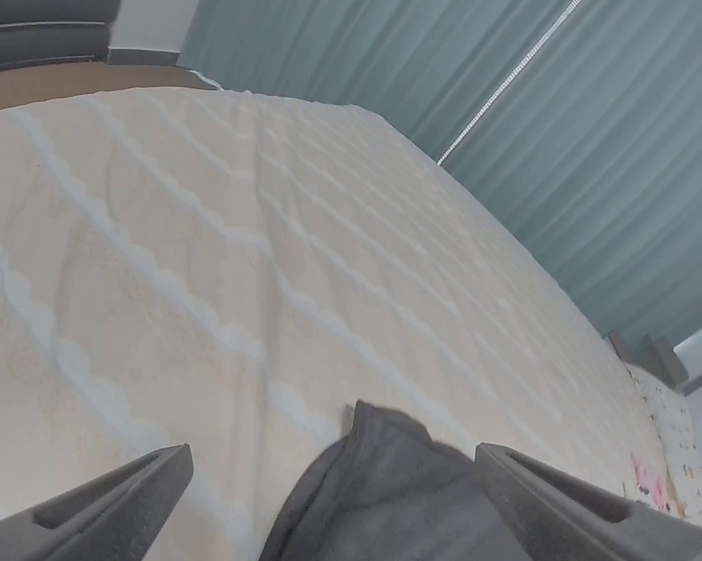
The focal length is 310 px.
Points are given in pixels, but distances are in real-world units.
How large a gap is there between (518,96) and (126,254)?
149.3 centimetres

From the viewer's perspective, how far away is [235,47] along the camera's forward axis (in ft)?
4.648

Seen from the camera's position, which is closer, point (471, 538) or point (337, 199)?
point (471, 538)

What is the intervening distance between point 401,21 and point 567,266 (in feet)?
4.510

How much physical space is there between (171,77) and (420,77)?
1.320m

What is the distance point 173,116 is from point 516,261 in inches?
32.54

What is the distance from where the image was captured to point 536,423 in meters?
0.323

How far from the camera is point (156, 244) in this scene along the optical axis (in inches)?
7.48

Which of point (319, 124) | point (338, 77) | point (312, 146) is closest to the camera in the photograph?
point (312, 146)

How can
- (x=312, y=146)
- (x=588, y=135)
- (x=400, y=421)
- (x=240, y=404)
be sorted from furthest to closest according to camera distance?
(x=588, y=135) > (x=312, y=146) > (x=400, y=421) > (x=240, y=404)

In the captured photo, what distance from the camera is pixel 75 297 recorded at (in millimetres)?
132

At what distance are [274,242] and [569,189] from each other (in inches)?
57.61

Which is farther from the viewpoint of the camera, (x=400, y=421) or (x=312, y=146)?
(x=312, y=146)

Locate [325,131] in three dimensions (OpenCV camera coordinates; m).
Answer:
(-0.046, -0.291, 0.569)

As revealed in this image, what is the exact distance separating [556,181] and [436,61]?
74.2 cm

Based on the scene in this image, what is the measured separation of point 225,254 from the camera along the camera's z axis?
22.0cm

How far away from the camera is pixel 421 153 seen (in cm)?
101.2

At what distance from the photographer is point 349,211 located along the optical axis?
386 millimetres

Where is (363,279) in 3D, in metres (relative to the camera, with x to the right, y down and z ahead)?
(0.012, -0.001, 0.300)

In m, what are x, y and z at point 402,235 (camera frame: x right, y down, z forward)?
(0.072, -0.063, 0.425)

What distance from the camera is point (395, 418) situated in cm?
17.3

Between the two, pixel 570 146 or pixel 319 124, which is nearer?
pixel 319 124

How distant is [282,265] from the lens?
0.814 ft
